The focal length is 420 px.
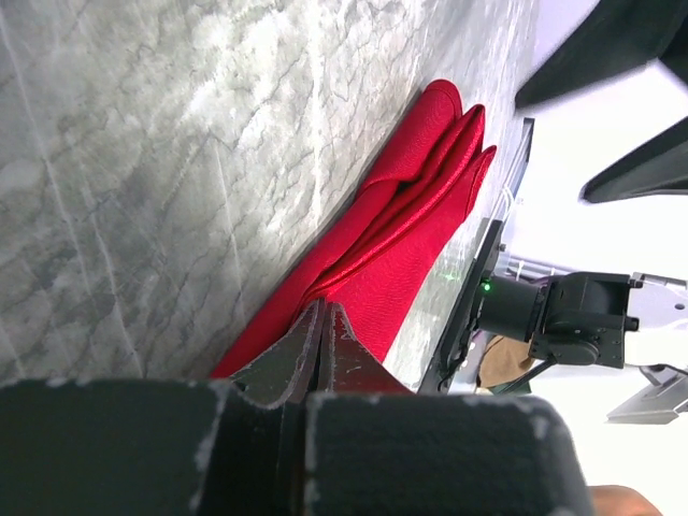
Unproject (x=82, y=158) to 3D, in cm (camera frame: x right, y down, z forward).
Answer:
(-4.5, -1.8, 7.2)

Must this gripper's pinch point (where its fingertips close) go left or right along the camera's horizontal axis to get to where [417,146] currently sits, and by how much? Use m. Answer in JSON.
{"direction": "right", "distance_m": 0.038}

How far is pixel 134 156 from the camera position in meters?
0.081

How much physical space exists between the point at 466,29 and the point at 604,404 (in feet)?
3.549

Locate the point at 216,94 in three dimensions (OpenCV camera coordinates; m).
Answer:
(-0.028, -0.038, 0.095)

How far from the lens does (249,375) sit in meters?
0.081

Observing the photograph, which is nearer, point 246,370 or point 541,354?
point 246,370

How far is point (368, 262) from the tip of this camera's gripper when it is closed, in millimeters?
26

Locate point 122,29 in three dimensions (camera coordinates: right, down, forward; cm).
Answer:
(-3.9, -4.1, 7.3)

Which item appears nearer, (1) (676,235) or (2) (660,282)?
(1) (676,235)

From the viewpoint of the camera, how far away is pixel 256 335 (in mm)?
125

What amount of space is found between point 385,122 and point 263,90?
0.079 meters

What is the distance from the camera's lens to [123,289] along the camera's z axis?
0.086 meters

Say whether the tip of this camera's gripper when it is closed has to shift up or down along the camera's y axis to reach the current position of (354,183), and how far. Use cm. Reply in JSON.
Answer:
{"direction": "up", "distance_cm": 4.8}

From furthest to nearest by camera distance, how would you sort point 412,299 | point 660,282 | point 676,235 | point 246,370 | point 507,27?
point 660,282
point 676,235
point 507,27
point 412,299
point 246,370

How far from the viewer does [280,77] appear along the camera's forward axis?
11.2 cm

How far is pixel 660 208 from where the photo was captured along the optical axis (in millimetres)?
596

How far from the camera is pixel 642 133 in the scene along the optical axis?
53.5 centimetres

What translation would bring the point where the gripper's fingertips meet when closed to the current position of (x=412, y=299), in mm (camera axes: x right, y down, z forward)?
(41, 2, 64)

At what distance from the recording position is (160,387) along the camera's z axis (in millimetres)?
34

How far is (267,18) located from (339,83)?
0.040 meters

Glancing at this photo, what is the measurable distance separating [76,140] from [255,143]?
0.046 m

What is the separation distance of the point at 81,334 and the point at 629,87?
0.623 metres

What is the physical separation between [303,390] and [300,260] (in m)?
0.074

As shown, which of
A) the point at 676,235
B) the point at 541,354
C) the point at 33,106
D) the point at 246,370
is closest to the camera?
the point at 33,106

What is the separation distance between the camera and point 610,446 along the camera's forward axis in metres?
0.979

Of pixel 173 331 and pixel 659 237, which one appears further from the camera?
pixel 659 237
